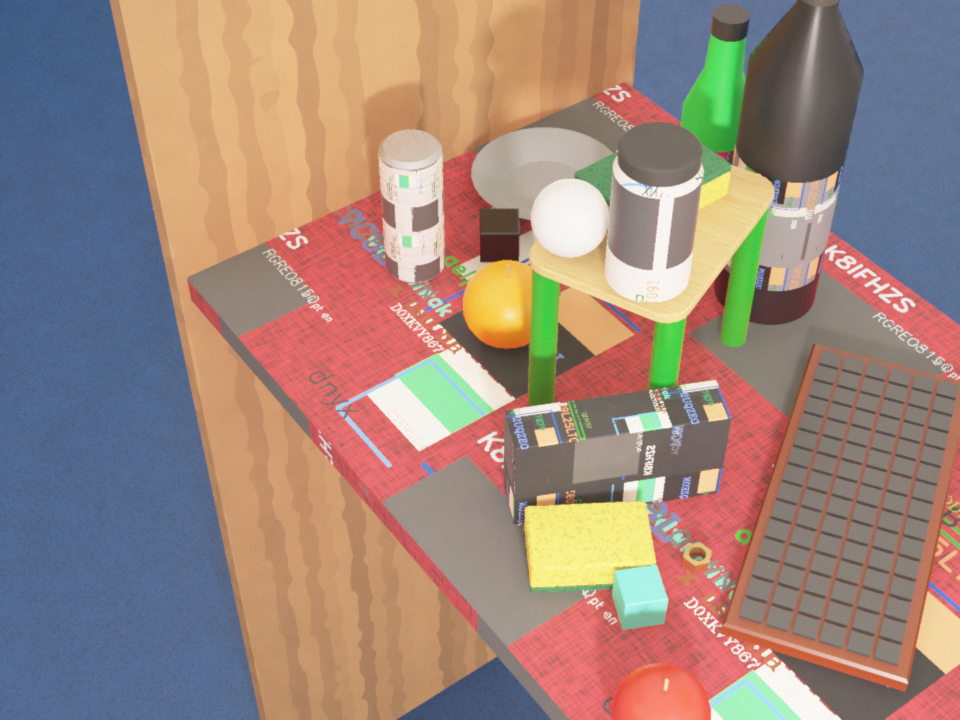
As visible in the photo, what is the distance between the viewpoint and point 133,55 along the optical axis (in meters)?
1.130

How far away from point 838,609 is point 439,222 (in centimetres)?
46.9

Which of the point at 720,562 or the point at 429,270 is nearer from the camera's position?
the point at 720,562

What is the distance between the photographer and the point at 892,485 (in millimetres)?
1109

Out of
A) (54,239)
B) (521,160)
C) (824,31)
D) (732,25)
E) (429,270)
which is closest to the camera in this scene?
(824,31)

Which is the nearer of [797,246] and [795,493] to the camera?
[795,493]

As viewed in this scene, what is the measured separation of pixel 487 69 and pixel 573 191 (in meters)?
0.373

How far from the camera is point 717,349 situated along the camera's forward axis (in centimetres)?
123.6

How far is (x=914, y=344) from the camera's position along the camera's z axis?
1239 millimetres

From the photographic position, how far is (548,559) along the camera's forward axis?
1045 millimetres

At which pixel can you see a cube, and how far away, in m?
(499,235), 1.289 m

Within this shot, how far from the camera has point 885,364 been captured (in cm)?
120.3

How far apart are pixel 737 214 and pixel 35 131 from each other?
86.73 inches

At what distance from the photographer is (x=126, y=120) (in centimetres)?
300.9

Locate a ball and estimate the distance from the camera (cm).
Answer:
(570, 218), 103.5 cm

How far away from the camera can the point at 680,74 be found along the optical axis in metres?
3.118

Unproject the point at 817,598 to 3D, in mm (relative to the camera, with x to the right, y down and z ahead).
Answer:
(239, 169, 1037)

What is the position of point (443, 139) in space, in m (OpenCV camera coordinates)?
(-0.035, -0.210, 1.396)

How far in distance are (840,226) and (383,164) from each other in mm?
1738
